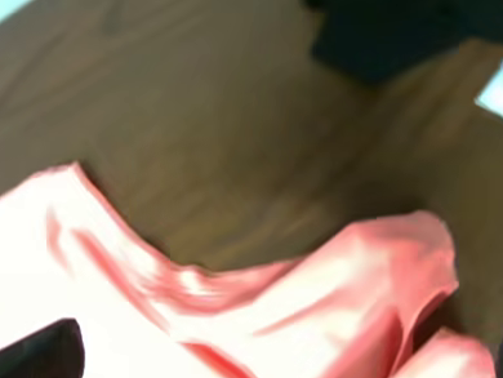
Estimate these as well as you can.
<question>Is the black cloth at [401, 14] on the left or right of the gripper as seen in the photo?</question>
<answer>I'd say right.</answer>
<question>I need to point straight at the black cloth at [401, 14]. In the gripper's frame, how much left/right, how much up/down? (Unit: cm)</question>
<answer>Shift 7.4 cm right and 6.9 cm up.</answer>
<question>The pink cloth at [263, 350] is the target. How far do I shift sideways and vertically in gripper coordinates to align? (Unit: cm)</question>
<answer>Move 1.7 cm left and 12.2 cm down.</answer>
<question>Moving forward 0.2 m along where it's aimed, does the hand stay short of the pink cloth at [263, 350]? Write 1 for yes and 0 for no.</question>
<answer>0</answer>
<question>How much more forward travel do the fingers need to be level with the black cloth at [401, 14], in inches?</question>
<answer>About 9.3 in.</answer>
